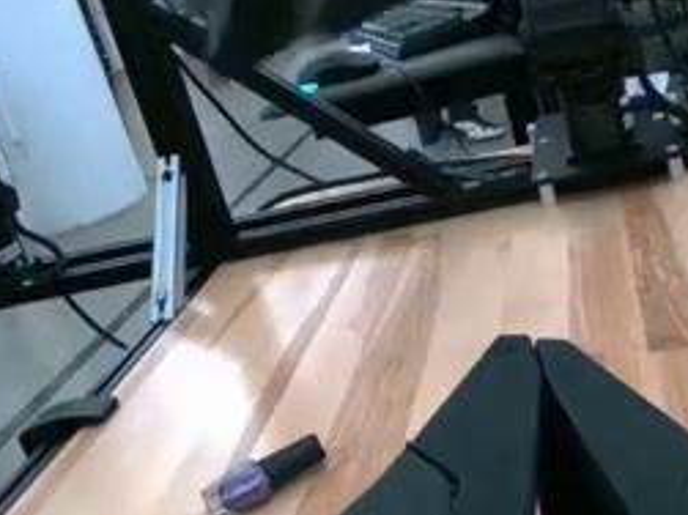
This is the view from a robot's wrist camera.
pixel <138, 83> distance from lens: 30.6 in
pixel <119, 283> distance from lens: 34.3 in
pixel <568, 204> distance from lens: 27.9 in
